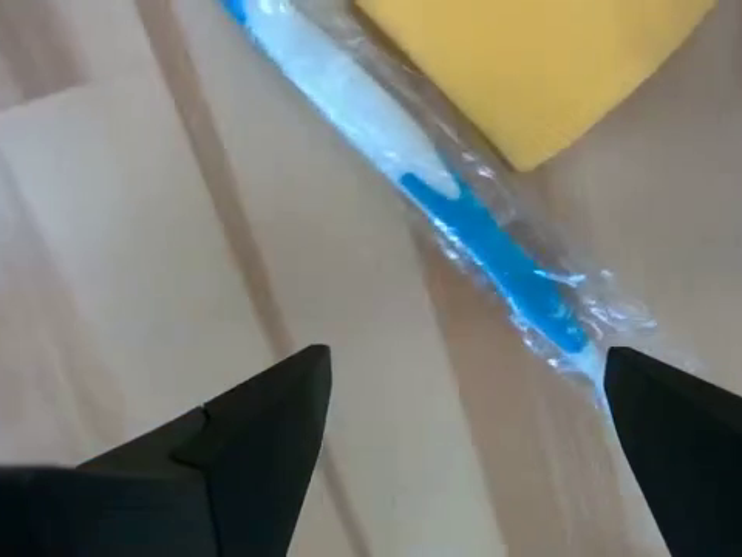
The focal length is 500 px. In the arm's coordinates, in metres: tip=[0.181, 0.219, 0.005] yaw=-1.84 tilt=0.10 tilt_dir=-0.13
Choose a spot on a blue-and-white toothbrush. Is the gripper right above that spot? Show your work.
Blue-and-white toothbrush: pixel (472, 234)
Going straight down, the gripper lands at: (464, 336)
Gap right in the image: about 0.000 m
Gap up in the image: about 0.027 m
Image right, in the arm's axes = (cos(yaw), sin(yaw)) = (cos(-1.84), sin(-1.84)) = (-0.266, -0.964)
Image up, in the arm's axes = (-sin(yaw), cos(yaw)) = (0.964, -0.266)
Move = gap right * image right + gap up * image up = 0.000 * (-0.266, -0.964) + 0.027 * (0.964, -0.266) = (0.026, -0.007) m
Target = tip + move = (0.181, 0.219) + (0.026, -0.007) = (0.207, 0.212) m
Length of the move = sqrt(0.026^2 + (-0.007)^2) = 0.027 m
Lined up (within 0.02 m)? 0.027 >= 0.02, so no
